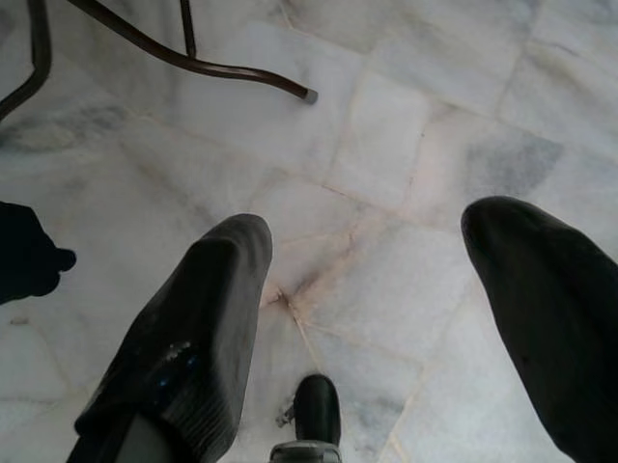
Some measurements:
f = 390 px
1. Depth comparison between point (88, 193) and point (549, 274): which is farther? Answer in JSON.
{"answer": "point (88, 193)"}
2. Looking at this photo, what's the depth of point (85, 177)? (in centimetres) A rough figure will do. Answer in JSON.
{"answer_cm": 79}
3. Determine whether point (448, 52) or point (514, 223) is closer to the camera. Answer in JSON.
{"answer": "point (514, 223)"}
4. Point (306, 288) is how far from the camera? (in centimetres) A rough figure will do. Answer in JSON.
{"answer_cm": 67}
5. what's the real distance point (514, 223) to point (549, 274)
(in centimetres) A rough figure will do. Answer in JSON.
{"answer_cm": 2}
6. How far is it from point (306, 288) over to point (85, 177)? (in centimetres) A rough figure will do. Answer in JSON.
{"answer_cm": 51}
